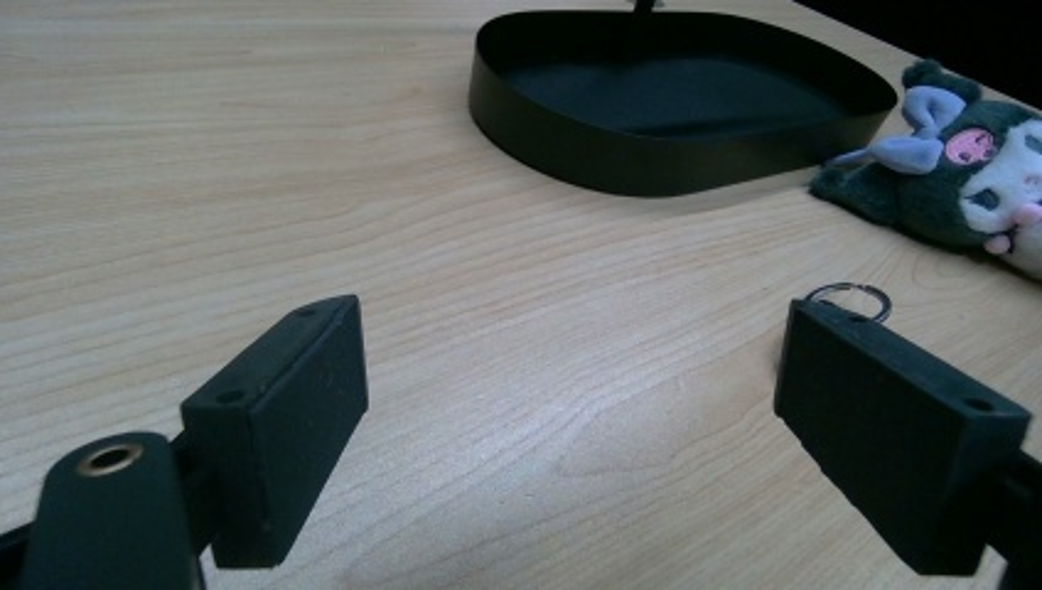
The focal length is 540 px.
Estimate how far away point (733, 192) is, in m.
0.274
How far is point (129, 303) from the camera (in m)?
0.161
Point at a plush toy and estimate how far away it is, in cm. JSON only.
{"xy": [942, 183], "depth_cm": 25.6}
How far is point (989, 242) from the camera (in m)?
0.259
